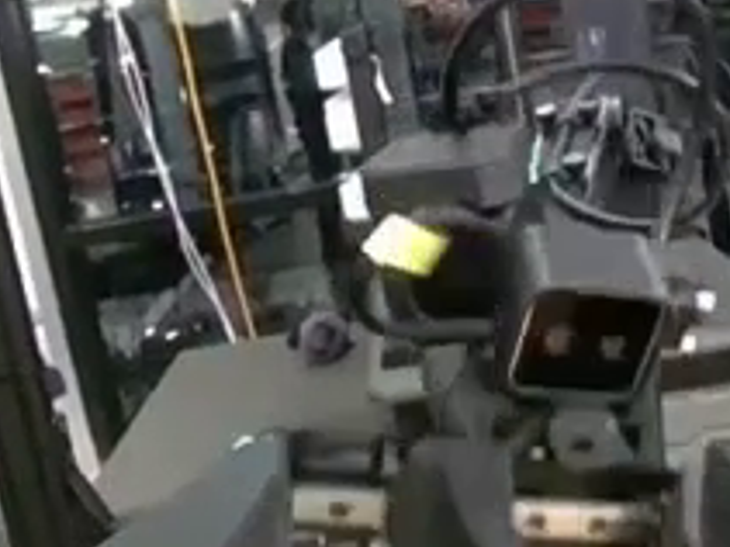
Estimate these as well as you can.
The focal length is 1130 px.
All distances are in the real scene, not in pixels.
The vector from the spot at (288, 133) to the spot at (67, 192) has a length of 0.8 m.
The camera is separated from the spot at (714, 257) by 1.3 m.
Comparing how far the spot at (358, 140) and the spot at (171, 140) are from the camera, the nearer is the spot at (358, 140).
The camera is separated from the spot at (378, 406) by 1.3 m.
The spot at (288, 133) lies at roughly 3.6 m from the camera.
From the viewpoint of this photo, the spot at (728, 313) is 1.2 m away.
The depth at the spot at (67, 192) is 3.8 m.
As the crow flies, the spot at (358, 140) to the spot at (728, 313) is 1.3 m.
